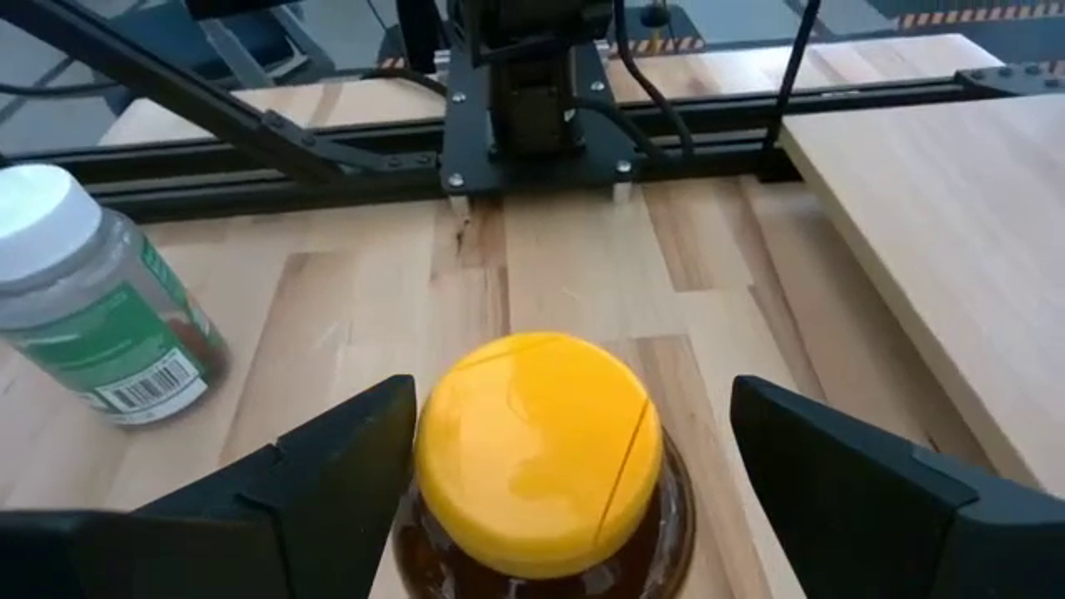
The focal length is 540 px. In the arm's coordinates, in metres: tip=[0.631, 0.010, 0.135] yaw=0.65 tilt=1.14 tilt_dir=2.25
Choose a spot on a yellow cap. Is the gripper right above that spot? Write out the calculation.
Yellow cap: pixel (536, 448)
Going straight down, the gripper lands at: (580, 393)
Offset right in the picture ~ -0.009 m
Offset up in the picture ~ -0.015 m
Picture right, in the arm's axes = (cos(yaw), sin(yaw)) = (cos(0.65), sin(0.65)) = (0.796, 0.605)
Picture up, in the arm's axes = (-sin(yaw), cos(yaw)) = (-0.605, 0.796)
Move = offset right * picture right + offset up * picture up = -0.009 * (0.796, 0.605) + (-0.015) * (-0.605, 0.796) = (0.002, -0.017) m
New position = tip + move = (0.631, 0.010) + (0.002, -0.017) = (0.633, -0.007) m
Length of the move = sqrt(0.002**2 + (-0.017)**2) = 0.017 m
Lined up (within 0.02 m)? 0.017 < 0.02, so yes
